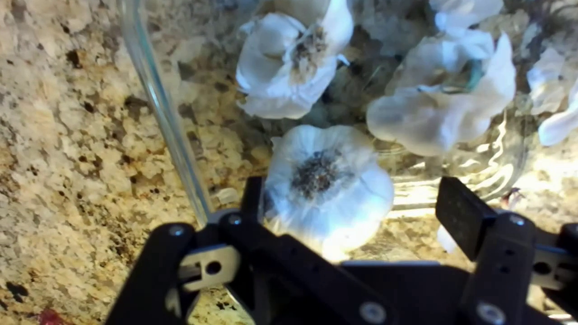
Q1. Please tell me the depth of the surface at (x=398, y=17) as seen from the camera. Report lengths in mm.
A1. I'd say 146mm.

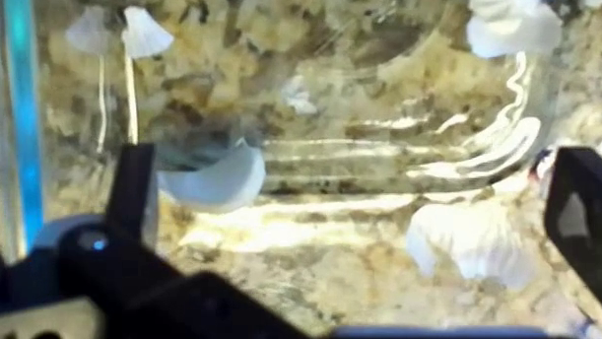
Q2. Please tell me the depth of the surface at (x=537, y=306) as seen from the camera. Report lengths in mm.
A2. I'd say 249mm.

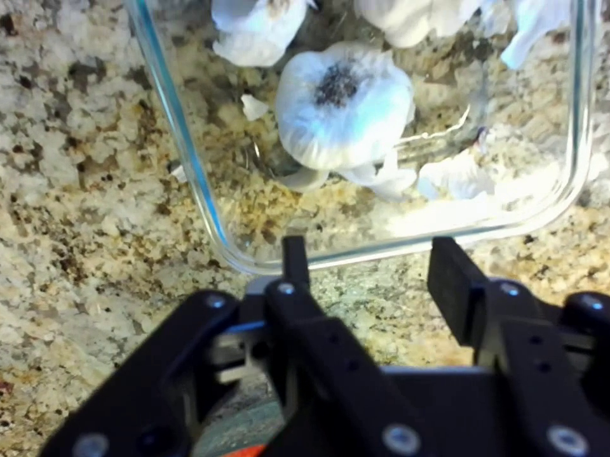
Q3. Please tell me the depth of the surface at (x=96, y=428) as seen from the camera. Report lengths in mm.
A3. I'd say 78mm.

